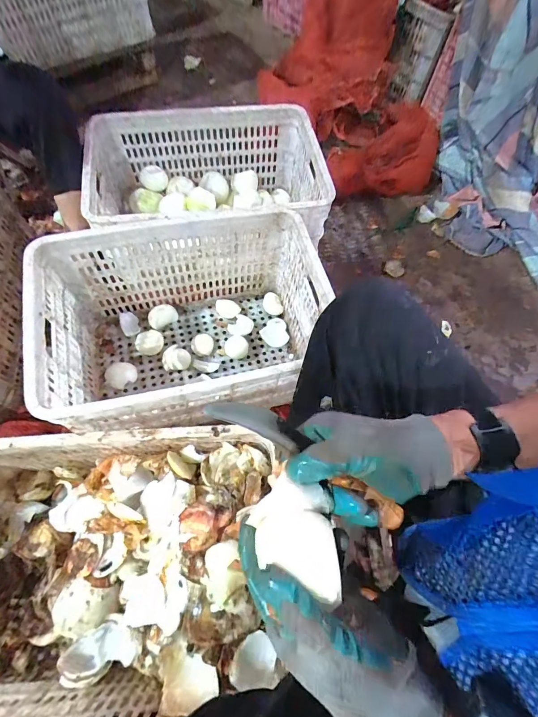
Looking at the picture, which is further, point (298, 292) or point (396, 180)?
point (396, 180)

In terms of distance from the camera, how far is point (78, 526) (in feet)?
1.857

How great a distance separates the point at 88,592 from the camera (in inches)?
21.32

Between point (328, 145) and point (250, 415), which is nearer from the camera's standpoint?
point (250, 415)

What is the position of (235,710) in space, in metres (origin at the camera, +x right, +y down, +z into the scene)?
(-0.033, 0.349, 0.346)

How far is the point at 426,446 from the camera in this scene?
31.2 centimetres

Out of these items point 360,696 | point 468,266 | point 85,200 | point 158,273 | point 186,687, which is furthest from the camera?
point 468,266

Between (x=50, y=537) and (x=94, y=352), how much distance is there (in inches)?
16.01

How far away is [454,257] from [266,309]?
0.663 meters

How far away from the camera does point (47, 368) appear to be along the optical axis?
58.1cm

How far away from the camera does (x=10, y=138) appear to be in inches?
41.51

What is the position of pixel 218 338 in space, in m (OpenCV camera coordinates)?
(-0.130, -0.051, 0.896)

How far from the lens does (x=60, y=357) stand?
0.640 meters

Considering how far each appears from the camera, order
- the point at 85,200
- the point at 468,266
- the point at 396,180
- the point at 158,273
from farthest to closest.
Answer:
1. the point at 396,180
2. the point at 468,266
3. the point at 158,273
4. the point at 85,200

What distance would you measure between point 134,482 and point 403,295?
0.493 meters

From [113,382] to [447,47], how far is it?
5.413 feet

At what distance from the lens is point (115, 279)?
0.778 m

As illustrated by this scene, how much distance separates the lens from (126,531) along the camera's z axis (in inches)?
22.08

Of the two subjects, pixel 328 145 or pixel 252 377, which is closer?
pixel 252 377

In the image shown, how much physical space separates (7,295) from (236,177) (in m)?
0.667

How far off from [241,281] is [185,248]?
0.186m

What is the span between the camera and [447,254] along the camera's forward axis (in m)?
1.141

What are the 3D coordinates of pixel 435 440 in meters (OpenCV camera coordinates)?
(0.151, 0.074, 0.318)
